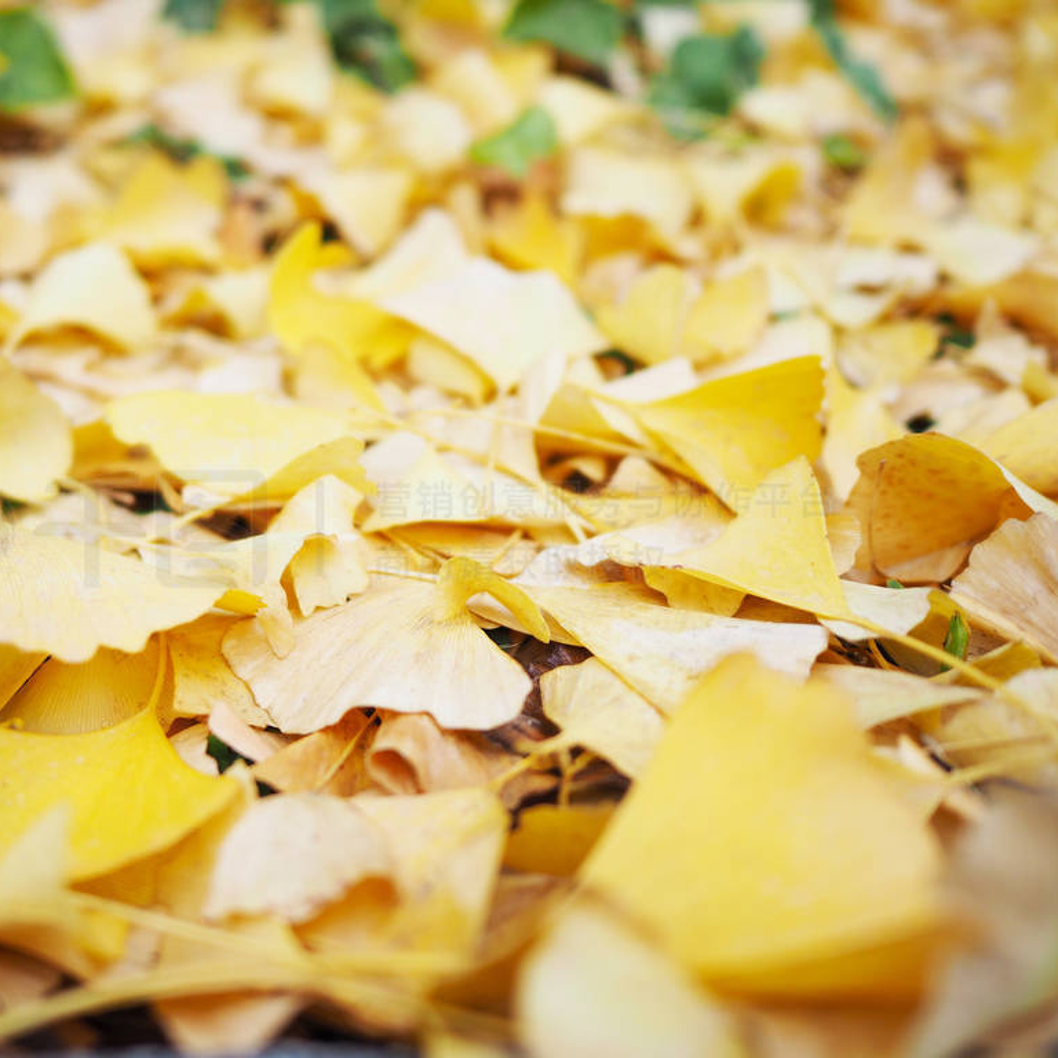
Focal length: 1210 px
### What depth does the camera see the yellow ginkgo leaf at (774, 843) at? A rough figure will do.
0.18 metres

